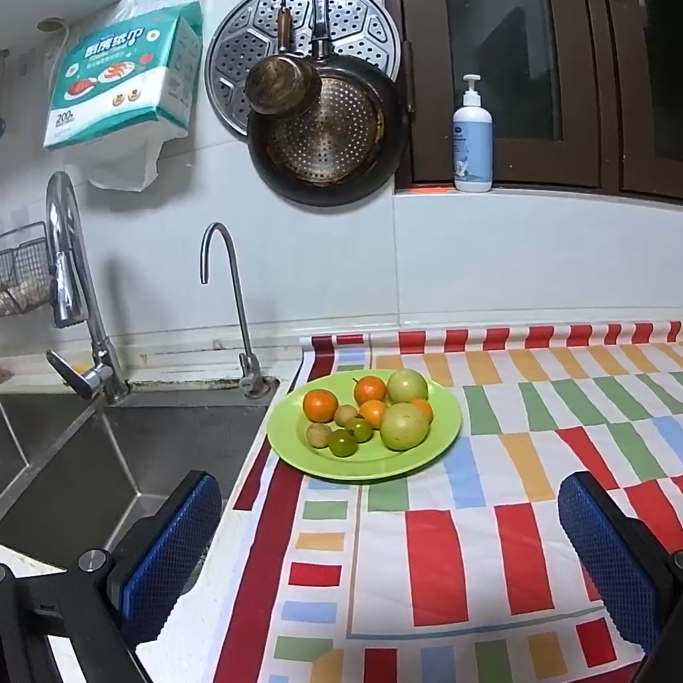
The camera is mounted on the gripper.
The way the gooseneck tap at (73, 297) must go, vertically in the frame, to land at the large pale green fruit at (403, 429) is down.
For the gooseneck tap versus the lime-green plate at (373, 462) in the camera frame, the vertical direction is up.
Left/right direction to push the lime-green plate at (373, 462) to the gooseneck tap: left.
